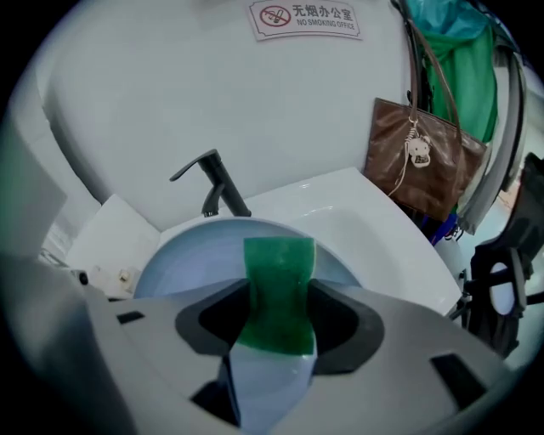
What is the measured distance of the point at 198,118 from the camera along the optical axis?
0.752ft

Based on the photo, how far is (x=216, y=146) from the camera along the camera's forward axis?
28.4cm

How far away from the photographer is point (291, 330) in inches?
3.48

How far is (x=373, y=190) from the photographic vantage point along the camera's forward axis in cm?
28.1

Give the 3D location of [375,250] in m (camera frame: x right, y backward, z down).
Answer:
(0.195, -0.210, 0.067)

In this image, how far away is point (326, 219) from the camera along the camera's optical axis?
0.934 ft

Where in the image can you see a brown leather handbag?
(421, 157)

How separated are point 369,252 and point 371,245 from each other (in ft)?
0.048

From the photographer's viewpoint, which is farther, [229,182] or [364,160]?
[364,160]

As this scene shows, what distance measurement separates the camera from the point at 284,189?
35.7cm

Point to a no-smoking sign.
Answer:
[305,18]

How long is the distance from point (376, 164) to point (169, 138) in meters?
0.582

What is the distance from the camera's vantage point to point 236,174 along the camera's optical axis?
0.344 meters

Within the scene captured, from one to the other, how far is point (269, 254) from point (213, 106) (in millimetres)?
330

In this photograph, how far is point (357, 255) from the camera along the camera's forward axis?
0.742 ft

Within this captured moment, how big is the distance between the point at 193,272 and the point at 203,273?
0.038ft

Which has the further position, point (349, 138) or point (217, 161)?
point (349, 138)

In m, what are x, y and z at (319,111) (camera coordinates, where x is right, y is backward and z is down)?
(0.106, -0.252, -0.254)

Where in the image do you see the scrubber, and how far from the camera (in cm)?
(280, 290), 9.4 cm
